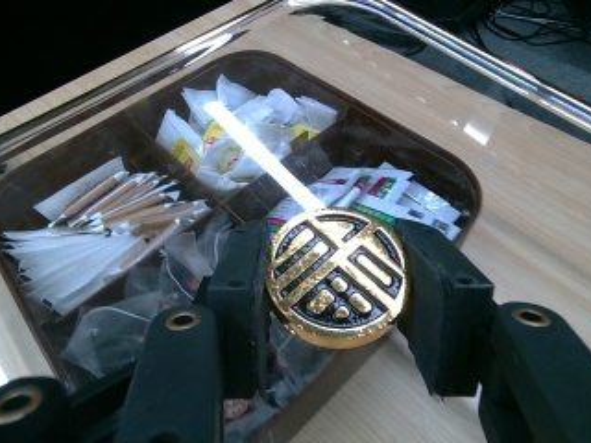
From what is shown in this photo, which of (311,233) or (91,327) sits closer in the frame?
(311,233)

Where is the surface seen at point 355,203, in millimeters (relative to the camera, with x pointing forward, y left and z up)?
(267, -40, 12)

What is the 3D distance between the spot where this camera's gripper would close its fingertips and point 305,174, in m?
0.207

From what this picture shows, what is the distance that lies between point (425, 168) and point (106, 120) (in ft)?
0.802

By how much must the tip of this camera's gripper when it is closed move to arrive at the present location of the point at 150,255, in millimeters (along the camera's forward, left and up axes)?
(133, 98, -12)

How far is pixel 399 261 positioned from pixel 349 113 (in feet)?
0.769

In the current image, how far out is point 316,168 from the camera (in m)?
0.320

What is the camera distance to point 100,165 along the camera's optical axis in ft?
1.033

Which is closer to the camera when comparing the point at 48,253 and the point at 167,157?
the point at 48,253

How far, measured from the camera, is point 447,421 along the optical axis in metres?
0.227

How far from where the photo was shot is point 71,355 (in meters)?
0.207

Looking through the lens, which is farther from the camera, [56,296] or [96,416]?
[56,296]

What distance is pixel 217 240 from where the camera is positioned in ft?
0.795

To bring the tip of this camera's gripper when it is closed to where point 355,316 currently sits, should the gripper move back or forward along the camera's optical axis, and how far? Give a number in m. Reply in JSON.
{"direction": "back", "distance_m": 0.029}

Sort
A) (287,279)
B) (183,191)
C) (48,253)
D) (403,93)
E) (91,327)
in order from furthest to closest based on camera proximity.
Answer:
(403,93) > (183,191) > (48,253) > (91,327) > (287,279)

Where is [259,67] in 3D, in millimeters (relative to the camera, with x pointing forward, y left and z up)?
(356, 32, 137)

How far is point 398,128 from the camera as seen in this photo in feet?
0.930

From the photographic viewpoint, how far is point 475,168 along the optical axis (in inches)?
13.22

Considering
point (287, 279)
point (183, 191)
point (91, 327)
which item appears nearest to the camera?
point (287, 279)

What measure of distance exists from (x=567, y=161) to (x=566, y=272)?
111 millimetres

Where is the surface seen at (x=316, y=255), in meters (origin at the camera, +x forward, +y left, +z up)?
(0.092, -0.005, -0.008)

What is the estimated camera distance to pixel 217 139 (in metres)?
0.308

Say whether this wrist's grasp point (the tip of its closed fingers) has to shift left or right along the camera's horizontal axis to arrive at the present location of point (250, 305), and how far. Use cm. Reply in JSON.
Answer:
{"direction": "left", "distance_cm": 1.7}

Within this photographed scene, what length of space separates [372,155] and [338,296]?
244 mm

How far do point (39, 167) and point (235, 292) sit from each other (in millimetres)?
284

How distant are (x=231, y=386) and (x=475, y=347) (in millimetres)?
45

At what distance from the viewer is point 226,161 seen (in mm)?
295
